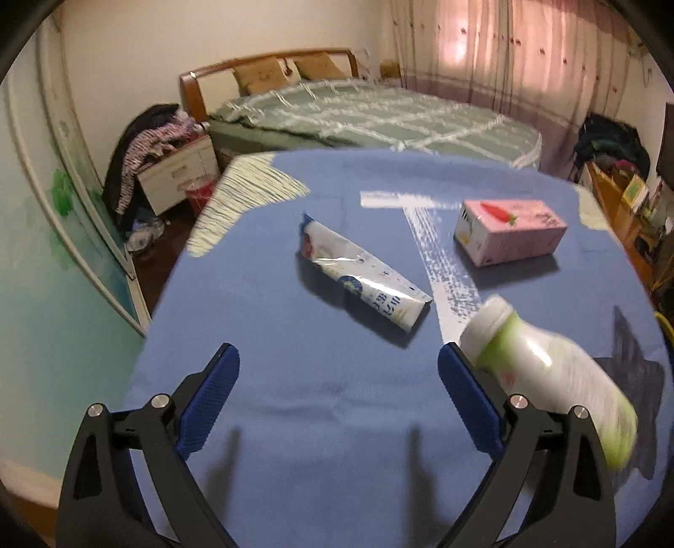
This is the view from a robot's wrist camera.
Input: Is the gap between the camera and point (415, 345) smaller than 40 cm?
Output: Yes.
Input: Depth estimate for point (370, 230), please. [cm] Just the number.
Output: 24.0
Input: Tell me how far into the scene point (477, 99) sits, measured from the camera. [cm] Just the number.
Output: 203.3
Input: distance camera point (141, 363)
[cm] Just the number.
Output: 15.5
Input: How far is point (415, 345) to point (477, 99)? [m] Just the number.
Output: 3.152
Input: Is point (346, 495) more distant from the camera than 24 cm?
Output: No.
